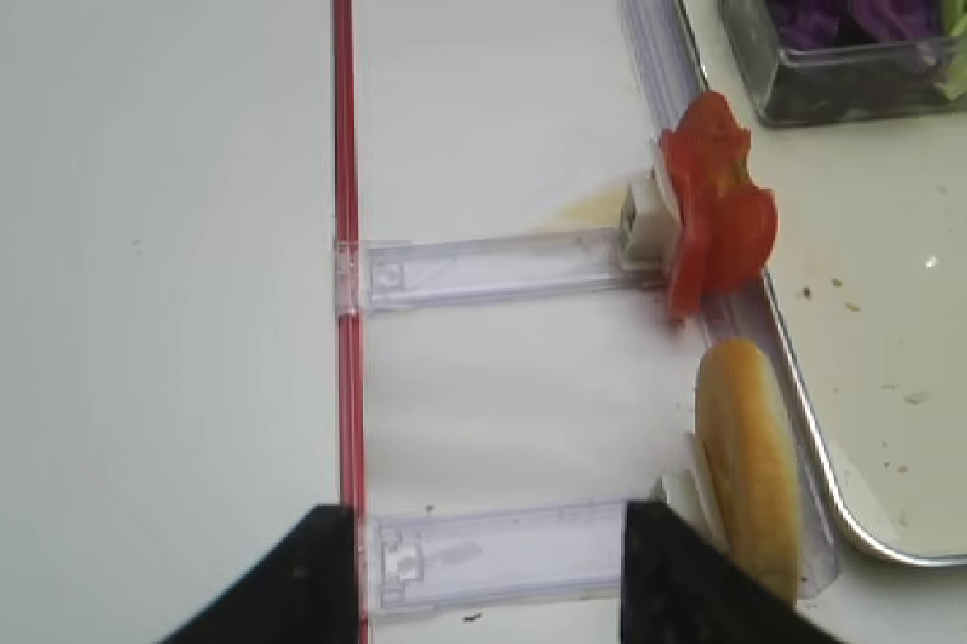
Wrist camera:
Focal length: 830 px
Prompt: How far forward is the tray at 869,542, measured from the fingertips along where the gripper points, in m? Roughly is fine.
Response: 0.15

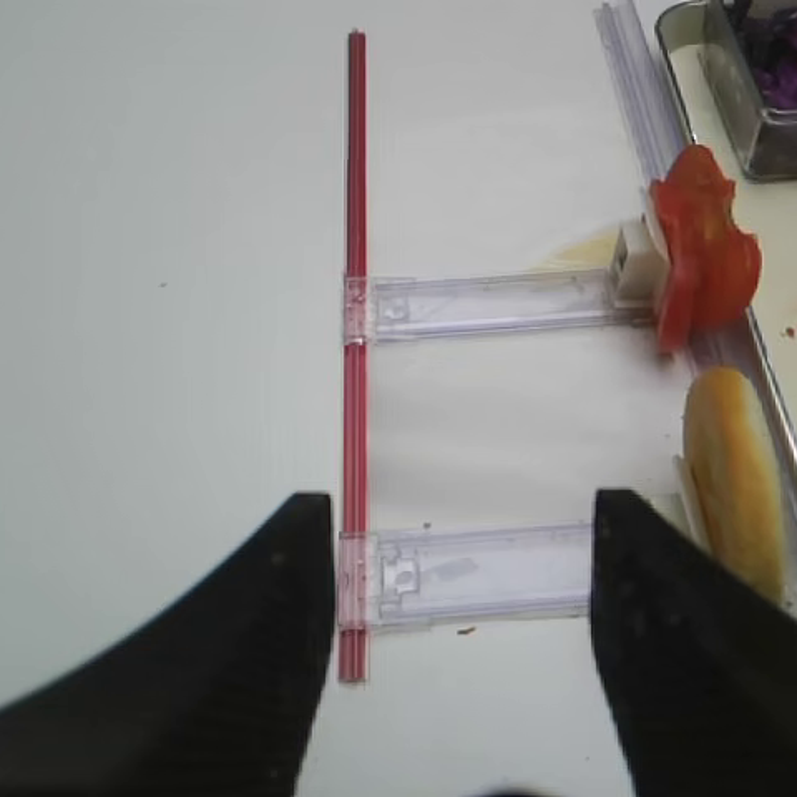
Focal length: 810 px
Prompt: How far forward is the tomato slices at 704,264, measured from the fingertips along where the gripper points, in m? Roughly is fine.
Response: 0.25

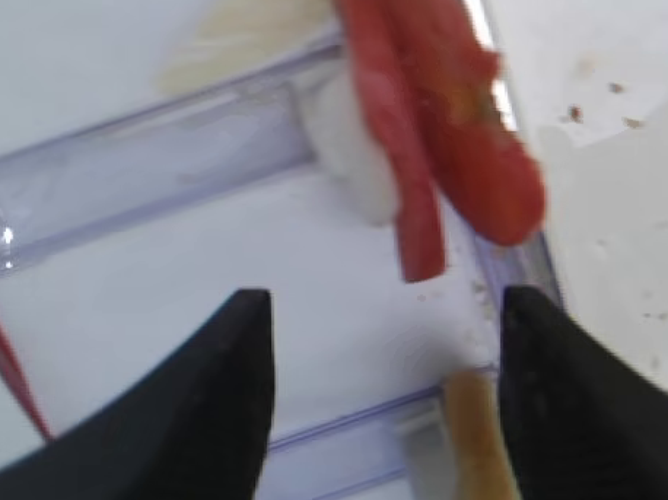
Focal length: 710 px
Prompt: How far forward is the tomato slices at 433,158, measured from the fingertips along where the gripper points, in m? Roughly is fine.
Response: 0.07

